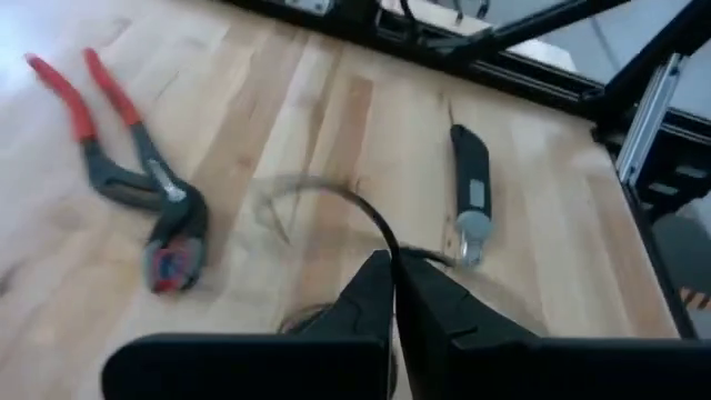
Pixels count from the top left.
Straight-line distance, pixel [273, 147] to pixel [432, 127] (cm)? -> They're about 18.1 cm apart.
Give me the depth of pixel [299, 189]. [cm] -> Its depth is about 31.3 cm.
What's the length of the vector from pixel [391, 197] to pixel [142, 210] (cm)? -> It's about 20.3 cm.
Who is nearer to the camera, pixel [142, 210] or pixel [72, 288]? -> Pixel [72, 288], it seems.
